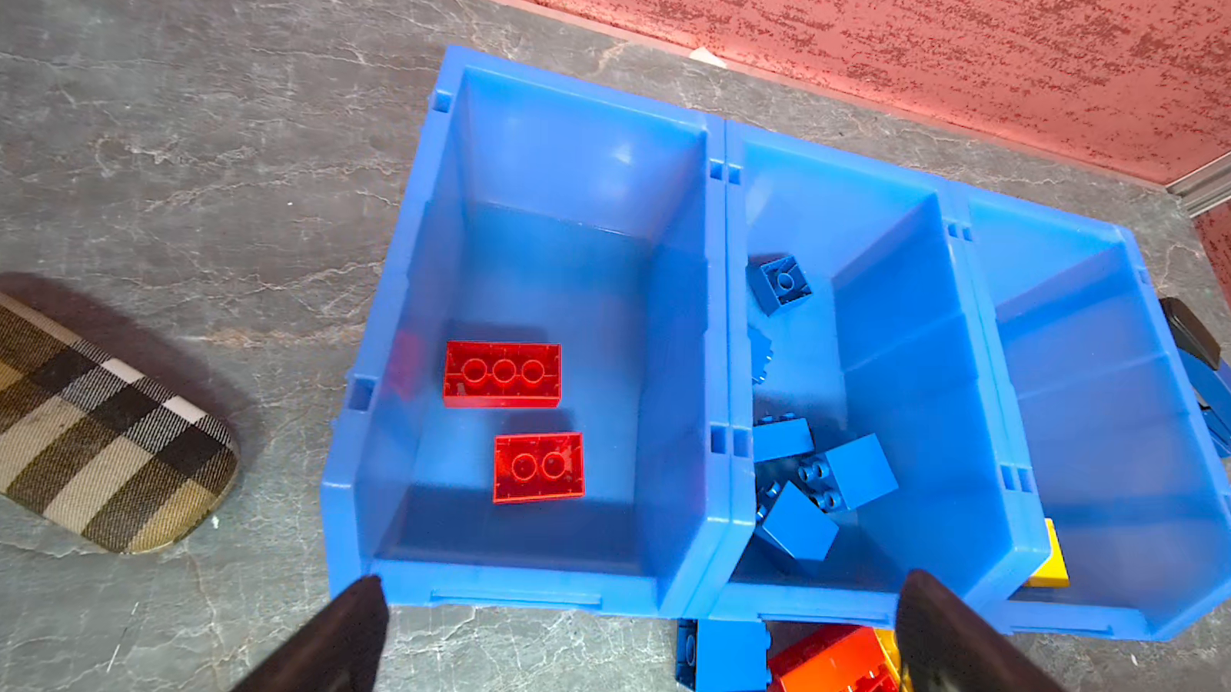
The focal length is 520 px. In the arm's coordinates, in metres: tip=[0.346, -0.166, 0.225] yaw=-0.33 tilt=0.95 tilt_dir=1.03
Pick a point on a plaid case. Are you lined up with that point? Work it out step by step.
Plaid case: pixel (60, 408)
Spot straight below the gripper: (544, 585)
Gap right in the picture ~ -0.213 m
Gap up in the picture ~ 0.067 m
Picture right, in the arm's axes = (cos(yaw), sin(yaw)) = (cos(-0.33), sin(-0.33)) = (0.946, -0.324)
Picture up, in the arm's axes = (-sin(yaw), cos(yaw)) = (0.324, 0.946)
Move = gap right * picture right + gap up * picture up = -0.213 * (0.946, -0.324) + 0.067 * (0.324, 0.946) = (-0.180, 0.132) m
New position = tip + move = (0.346, -0.166) + (-0.180, 0.132) = (0.166, -0.034) m
Length of the move = sqrt((-0.180)**2 + 0.132**2) = 0.223 m
Lined up (within 0.02 m)? 0.223 >= 0.02, so no
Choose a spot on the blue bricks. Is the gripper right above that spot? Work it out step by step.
Blue bricks: pixel (827, 481)
Spot straight below the gripper: (544, 585)
Gap right in the picture ~ 0.166 m
Gap up in the picture ~ 0.050 m
Picture right, in the arm's axes = (cos(yaw), sin(yaw)) = (cos(-0.33), sin(-0.33)) = (0.946, -0.324)
Picture up, in the arm's axes = (-sin(yaw), cos(yaw)) = (0.324, 0.946)
Move = gap right * picture right + gap up * picture up = 0.166 * (0.946, -0.324) + 0.050 * (0.324, 0.946) = (0.173, -0.006) m
New position = tip + move = (0.346, -0.166) + (0.173, -0.006) = (0.519, -0.172) m
Length of the move = sqrt(0.173**2 + (-0.006)**2) = 0.173 m
Lined up (within 0.02 m)? 0.173 >= 0.02, so no
